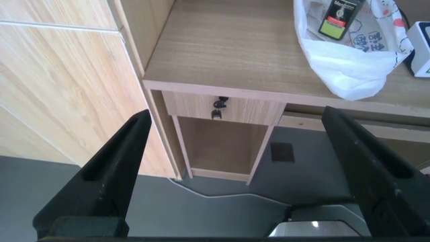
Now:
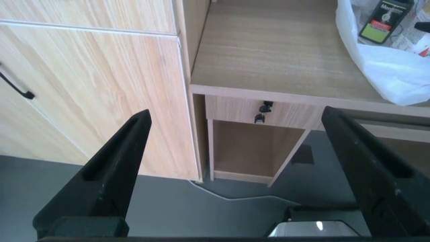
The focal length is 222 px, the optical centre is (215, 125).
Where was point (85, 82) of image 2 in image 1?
[43, 78]
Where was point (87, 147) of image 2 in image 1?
[60, 144]
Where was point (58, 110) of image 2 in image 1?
[23, 107]
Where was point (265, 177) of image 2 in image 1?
[243, 175]
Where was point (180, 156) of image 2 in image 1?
[152, 153]
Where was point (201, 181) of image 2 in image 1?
[179, 179]
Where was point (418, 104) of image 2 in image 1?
[366, 99]
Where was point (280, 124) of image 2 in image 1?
[240, 119]
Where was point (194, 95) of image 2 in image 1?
[152, 91]
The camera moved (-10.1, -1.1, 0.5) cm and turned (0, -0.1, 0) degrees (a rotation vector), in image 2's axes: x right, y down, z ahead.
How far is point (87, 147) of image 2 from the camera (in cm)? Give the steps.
Same point in image 1: (60, 144)
Lens distortion: small
Without the rotation = (60, 144) rotated by (0, 0.1, 0) degrees = (61, 144)
Parallax in x = 61 − 87 = -26 px
Pixels from centre = 61 − 215 = -154 px
Depth = (focal length × move right − pixels from centre × move ahead) / parallax = (222 × (-10.1) − (-154) × 0.5) / (-26) = (-2242.2 − (-77)) / (-26) = -2165.2 / (-26) = 83.3 cm
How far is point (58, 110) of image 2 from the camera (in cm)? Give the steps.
Same point in image 1: (23, 107)
Lens distortion: small
Without the rotation = (23, 107) rotated by (0, 0.1, 0) degrees = (24, 107)
Parallax in x = 24 − 58 = -34 px
Pixels from centre = 24 − 215 = -191 px
Depth = (focal length × move right − pixels from centre × move ahead) / parallax = (222 × (-10.1) − (-191) × 0.5) / (-34) = (-2242.2 − (-95.5)) / (-34) = -2146.7 / (-34) = 63.1 cm
